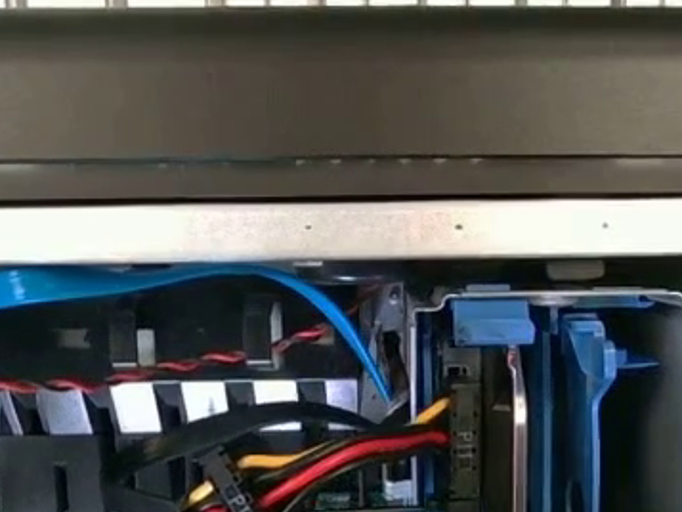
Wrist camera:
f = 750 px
Q1. Say which is more distant from the camera: pixel [388, 339] or pixel [407, 142]. Return JSON.
A1. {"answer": "pixel [388, 339]"}

Q2. which one is more distant pixel [35, 425] or pixel [606, 71]
Return JSON.
A2. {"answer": "pixel [35, 425]"}

Q3. In this picture, how far from the camera is pixel [127, 90]? Report lengths in cm. Return JSON.
A3. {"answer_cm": 14.7}

